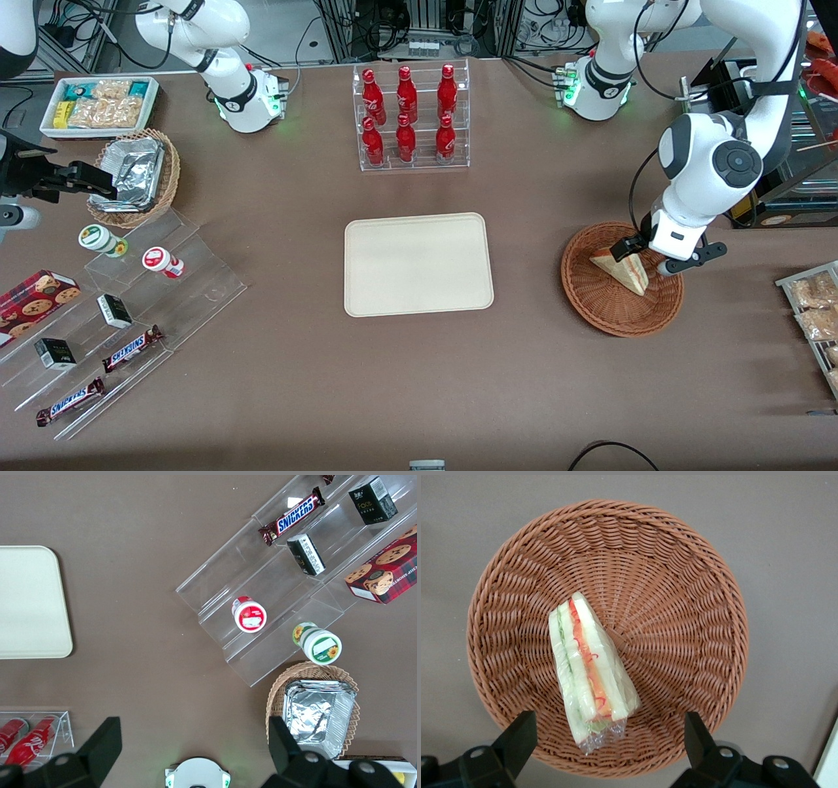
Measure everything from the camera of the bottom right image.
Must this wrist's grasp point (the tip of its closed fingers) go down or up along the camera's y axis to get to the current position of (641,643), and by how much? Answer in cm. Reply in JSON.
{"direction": "up", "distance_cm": 4.2}

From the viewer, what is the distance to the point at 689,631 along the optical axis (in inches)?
11.87

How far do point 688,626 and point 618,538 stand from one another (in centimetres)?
12.8

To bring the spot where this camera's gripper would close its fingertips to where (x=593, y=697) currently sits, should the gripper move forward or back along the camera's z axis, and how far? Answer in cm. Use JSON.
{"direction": "forward", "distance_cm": 4.1}

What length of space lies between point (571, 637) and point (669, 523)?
14.7 centimetres

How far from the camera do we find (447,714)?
32.5 cm

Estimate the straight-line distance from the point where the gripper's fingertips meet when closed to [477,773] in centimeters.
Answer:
8.4

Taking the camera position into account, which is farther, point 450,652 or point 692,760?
point 450,652

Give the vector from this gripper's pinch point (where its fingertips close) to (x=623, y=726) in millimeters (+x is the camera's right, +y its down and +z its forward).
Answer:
(6, 22, 42)

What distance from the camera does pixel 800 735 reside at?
13.18 inches

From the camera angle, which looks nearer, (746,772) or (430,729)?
(746,772)

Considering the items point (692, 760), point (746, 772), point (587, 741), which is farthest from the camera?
point (587, 741)

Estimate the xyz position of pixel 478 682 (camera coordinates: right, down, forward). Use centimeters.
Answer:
(-16.4, 5.1, 26.9)

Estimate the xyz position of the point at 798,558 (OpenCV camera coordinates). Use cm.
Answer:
(20.5, -9.3, 30.7)

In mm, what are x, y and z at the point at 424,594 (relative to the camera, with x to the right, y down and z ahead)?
(-252, -49, 306)

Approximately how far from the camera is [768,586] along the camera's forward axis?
1.019 ft

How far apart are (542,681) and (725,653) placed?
21.8 cm

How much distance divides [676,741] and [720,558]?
201mm

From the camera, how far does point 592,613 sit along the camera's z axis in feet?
0.858

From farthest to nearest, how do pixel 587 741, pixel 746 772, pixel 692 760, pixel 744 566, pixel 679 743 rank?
pixel 744 566 > pixel 679 743 > pixel 587 741 > pixel 692 760 > pixel 746 772

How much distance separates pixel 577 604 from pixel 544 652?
0.081 m

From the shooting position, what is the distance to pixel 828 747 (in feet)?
1.093

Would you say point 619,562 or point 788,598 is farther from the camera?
point 788,598

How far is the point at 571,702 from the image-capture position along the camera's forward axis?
209mm

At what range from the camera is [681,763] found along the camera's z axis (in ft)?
1.107

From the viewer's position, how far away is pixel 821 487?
0.298 metres

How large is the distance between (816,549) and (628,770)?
342 mm
